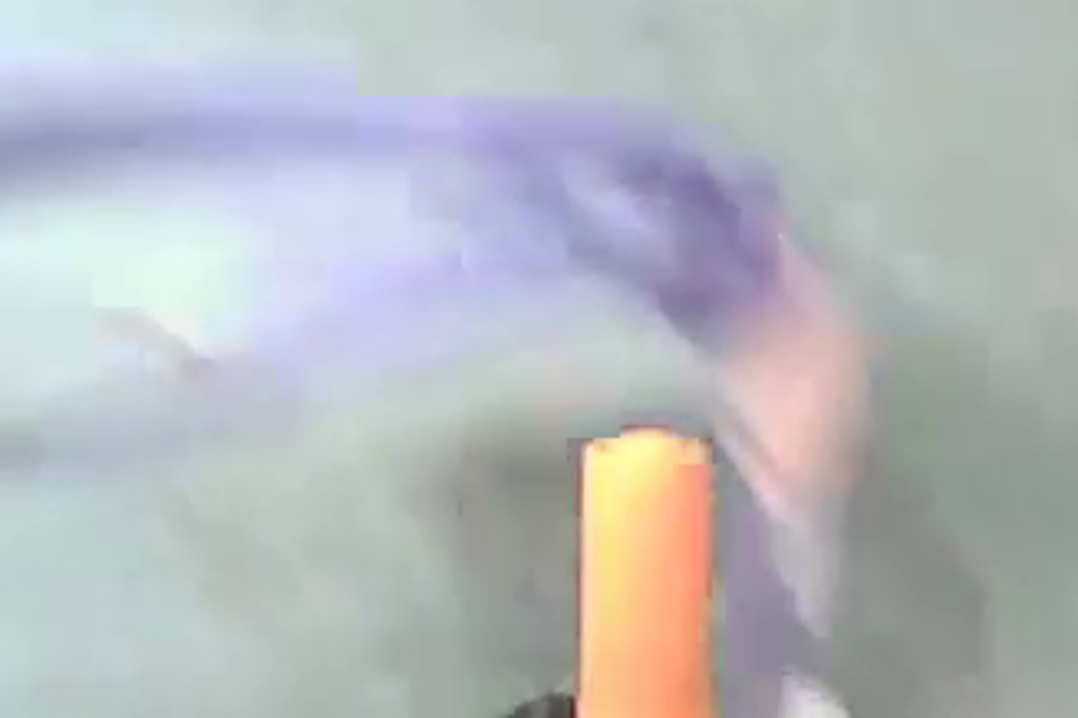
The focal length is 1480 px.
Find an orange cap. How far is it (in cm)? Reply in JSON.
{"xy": [647, 706], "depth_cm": 12.5}
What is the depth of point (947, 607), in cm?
36.9
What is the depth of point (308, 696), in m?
0.372
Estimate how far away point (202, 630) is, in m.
0.383
